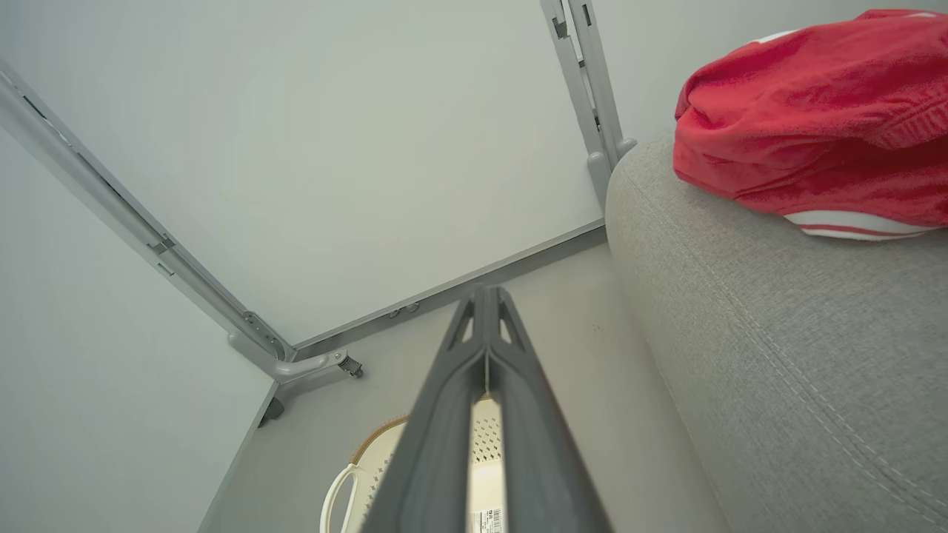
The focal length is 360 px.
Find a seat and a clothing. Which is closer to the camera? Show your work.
Seat: at (778, 332), depth ≈ 21.9 cm
Clothing: at (808, 110), depth ≈ 18.9 cm
Depths: 18.9 < 21.9
Closer: clothing
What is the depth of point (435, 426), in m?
0.063
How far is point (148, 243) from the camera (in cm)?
78.1
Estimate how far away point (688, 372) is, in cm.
30.2
